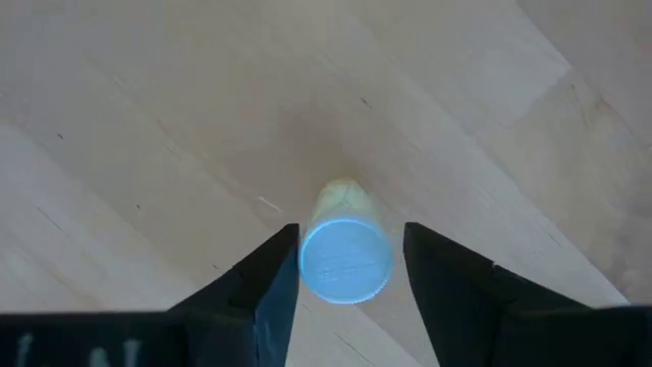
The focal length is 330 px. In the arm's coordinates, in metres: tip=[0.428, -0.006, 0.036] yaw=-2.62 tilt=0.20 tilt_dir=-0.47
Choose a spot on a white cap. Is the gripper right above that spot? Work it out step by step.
White cap: pixel (345, 258)
Going straight down, the gripper lands at: (357, 237)
Offset right in the picture ~ -0.003 m
Offset up in the picture ~ 0.001 m
Picture right, in the arm's axes = (cos(yaw), sin(yaw)) = (cos(-2.62), sin(-2.62)) = (-0.867, -0.498)
Picture up, in the arm's axes = (-sin(yaw), cos(yaw)) = (0.498, -0.867)
Move = offset right * picture right + offset up * picture up = -0.003 * (-0.867, -0.498) + 0.001 * (0.498, -0.867) = (0.003, 0.001) m
Target = tip + move = (0.428, -0.006) + (0.003, 0.001) = (0.431, -0.005) m
Length of the move = sqrt(0.003**2 + 0.001**2) = 0.003 m
Lined up (within 0.02 m)? 0.003 < 0.02, so yes
